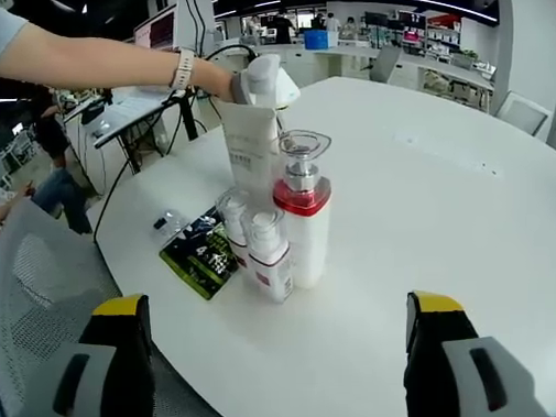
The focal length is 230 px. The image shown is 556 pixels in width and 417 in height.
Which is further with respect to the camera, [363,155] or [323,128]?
[323,128]

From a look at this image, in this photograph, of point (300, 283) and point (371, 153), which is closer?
point (300, 283)

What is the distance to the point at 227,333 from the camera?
210mm

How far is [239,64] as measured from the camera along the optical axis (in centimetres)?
299.9

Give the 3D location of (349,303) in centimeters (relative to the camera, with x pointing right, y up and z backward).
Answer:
(7.5, -10.1, -22.2)

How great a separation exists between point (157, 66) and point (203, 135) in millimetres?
360

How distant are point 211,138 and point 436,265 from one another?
1.796 ft

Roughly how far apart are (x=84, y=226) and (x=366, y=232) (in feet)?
5.874

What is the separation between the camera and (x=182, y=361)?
18.5 cm

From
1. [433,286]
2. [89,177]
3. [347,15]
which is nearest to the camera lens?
[433,286]

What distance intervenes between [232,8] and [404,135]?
587.5cm

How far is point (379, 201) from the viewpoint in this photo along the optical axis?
328mm

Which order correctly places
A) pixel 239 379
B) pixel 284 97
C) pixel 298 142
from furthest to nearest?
1. pixel 284 97
2. pixel 239 379
3. pixel 298 142

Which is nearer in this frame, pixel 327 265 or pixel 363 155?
pixel 327 265

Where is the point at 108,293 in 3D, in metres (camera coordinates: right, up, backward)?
(-0.236, -0.124, -0.246)

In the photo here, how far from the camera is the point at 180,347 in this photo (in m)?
0.197

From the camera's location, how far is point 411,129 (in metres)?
0.504

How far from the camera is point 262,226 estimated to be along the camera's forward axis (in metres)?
0.162

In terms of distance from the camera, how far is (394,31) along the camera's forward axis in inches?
120.57

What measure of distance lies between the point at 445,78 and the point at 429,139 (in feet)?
12.521

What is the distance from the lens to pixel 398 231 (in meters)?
0.282

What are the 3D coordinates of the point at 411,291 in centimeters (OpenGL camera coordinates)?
(14.8, -9.5, -21.8)

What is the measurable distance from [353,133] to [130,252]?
0.508 m
